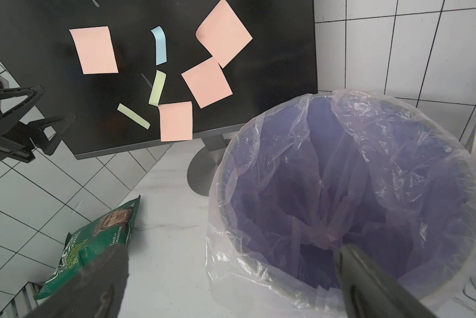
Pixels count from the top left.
| Image vertical correction to aim the gripper at the blue sticky note seen at <160, 37> | Up. |
| gripper advance to level with the blue sticky note seen at <160, 37> | 358 millimetres. |
| distance from fingertips to the bin seen at <340, 168> | 322 millimetres. |
